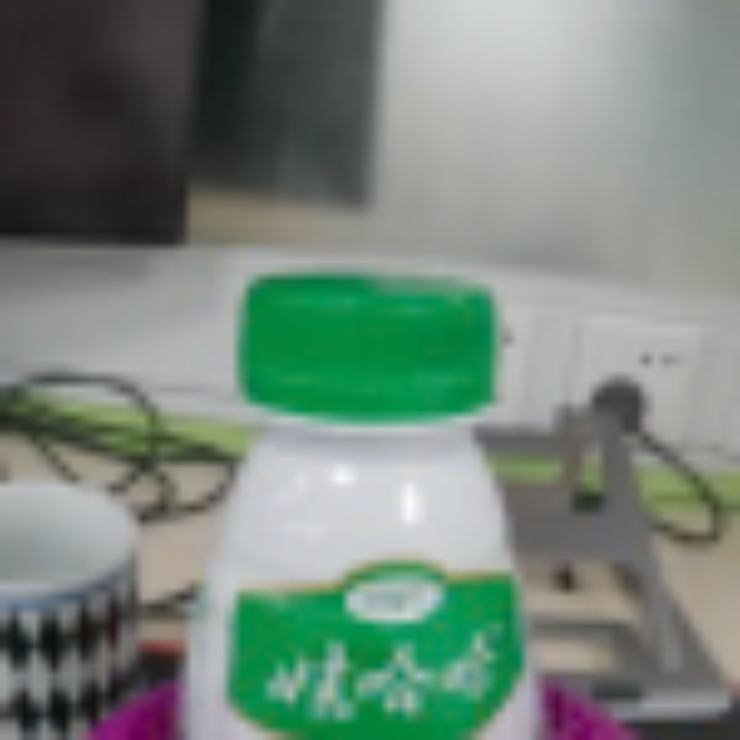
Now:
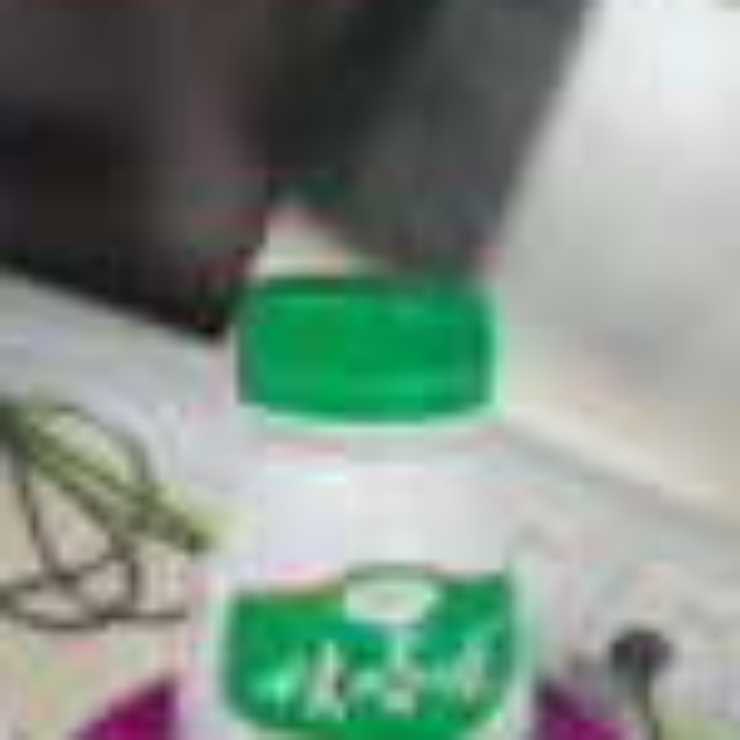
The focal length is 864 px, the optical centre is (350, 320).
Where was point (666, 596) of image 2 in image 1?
[621, 345]
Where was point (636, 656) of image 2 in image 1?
[615, 402]
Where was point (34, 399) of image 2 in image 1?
[33, 378]
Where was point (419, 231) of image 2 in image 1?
[308, 132]
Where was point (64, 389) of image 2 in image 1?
[57, 359]
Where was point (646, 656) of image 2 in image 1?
[623, 401]
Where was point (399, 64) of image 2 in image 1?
[255, 1]
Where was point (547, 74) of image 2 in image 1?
out of view
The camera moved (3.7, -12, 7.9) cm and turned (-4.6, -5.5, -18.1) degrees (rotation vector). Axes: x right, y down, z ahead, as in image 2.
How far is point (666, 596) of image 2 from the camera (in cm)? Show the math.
In image 1: (621, 345)
Lens distortion: too large to triangulate
Depth ~ 45.3 cm
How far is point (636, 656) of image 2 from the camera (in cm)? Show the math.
In image 1: (615, 402)
Lens distortion: too large to triangulate
Depth ~ 45.4 cm
